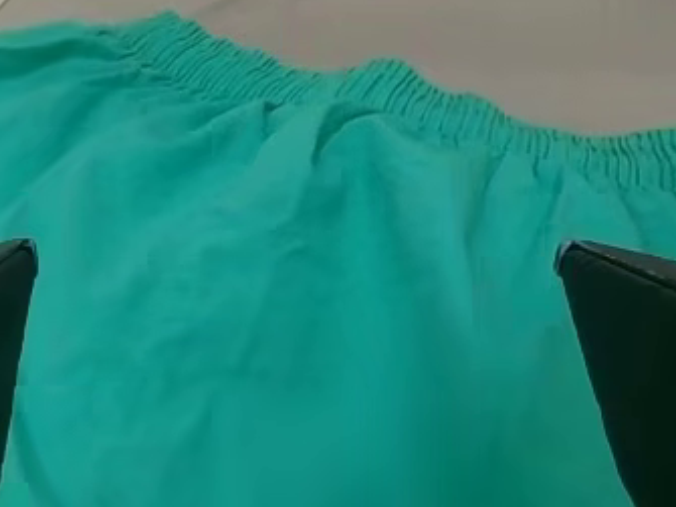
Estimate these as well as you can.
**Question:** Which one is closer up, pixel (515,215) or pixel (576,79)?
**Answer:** Pixel (515,215).

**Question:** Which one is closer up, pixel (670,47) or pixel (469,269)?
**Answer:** Pixel (469,269).

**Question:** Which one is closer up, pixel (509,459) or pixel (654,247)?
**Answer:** Pixel (509,459).

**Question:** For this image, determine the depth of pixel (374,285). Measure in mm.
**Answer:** Approx. 210 mm.

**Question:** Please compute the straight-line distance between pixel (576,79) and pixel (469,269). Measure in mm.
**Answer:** Approx. 132 mm.

